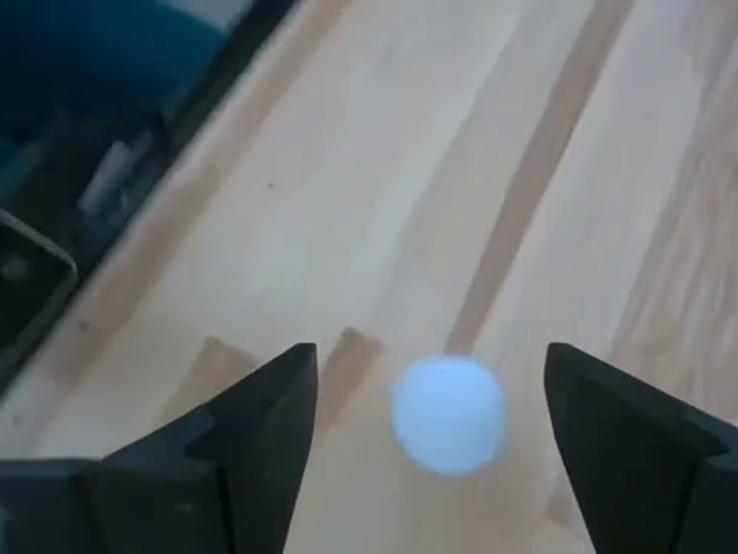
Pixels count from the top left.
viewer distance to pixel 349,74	0.223 metres
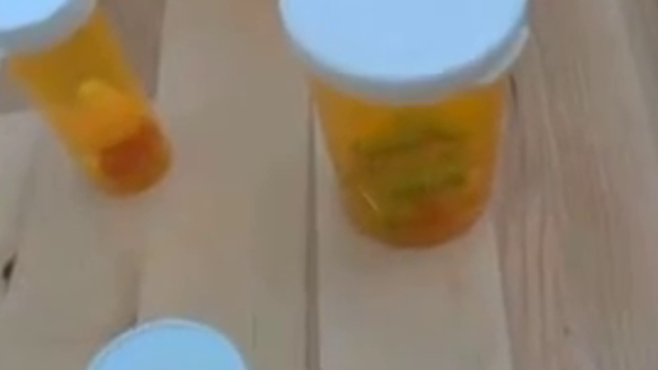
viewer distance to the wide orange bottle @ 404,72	0.137 metres
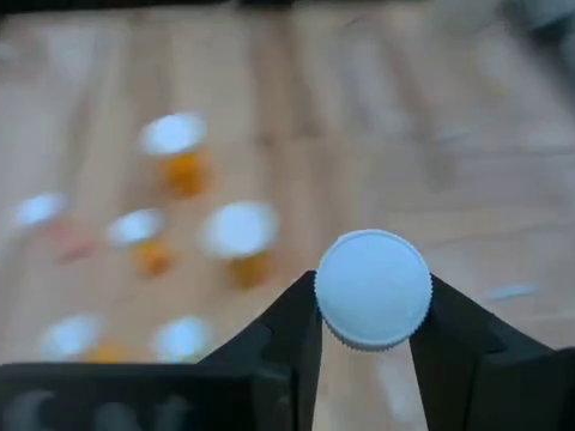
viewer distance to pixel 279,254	0.345 metres
